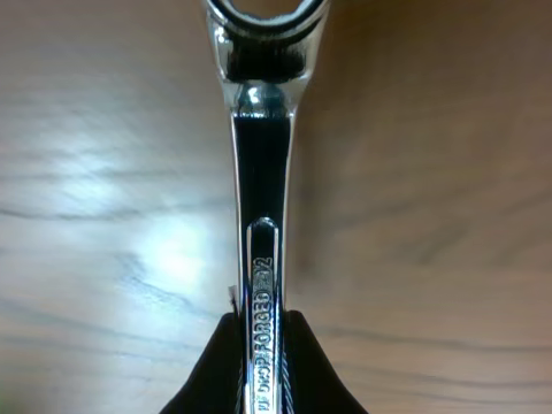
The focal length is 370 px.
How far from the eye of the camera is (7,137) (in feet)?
0.409

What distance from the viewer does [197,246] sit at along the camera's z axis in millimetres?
151

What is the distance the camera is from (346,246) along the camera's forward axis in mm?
156

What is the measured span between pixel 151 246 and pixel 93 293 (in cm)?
3.8

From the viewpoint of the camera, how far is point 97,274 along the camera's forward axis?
0.509 feet

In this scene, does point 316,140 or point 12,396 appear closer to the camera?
point 316,140

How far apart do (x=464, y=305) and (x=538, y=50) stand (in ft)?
0.360

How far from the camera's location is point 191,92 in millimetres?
121

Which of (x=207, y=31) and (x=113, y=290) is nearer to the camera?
(x=207, y=31)

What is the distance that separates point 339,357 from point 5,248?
0.160m

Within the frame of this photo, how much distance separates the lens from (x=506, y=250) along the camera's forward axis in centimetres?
16.1

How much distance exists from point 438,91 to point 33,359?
0.215m

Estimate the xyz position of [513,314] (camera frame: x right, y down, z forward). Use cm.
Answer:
(11.2, 5.1, 18.0)

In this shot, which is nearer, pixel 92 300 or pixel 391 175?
pixel 391 175

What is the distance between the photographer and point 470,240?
0.158 meters

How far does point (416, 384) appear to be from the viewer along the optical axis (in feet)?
0.665

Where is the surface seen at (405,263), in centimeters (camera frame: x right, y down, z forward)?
(5.5, 2.4, 16.2)

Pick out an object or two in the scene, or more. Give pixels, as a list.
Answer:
- wrench [261, 219]
